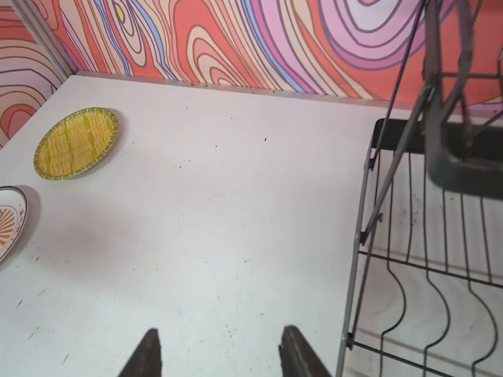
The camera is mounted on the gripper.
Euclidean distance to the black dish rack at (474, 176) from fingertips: 12 cm
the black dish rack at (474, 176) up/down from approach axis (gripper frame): up 4 cm
